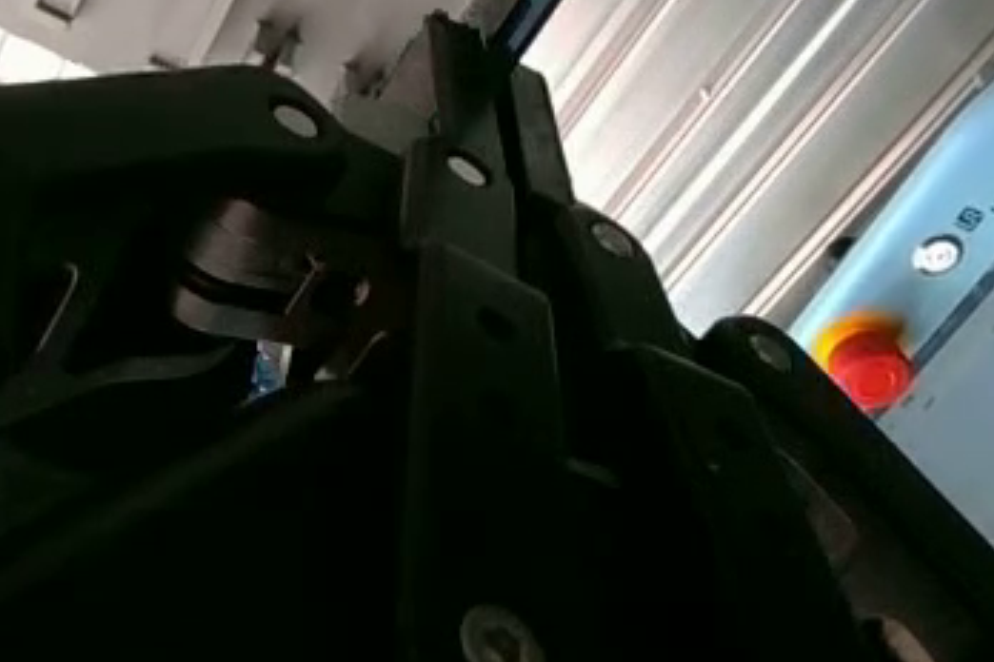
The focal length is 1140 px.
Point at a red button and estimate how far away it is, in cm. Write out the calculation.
Pixel: (866, 360)
Edges: (846, 339), (903, 395)
Apparent size = √((903 − 846)² + (395 − 339)²) = 80 px
Actual size ≈ 3.0 cm
Depth = focal length × actual size ÷ apparent size = 1140 × 3.0 ÷ 80 = 42.8 cm
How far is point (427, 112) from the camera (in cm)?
14.8
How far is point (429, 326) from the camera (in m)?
0.094
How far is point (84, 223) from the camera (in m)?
0.098
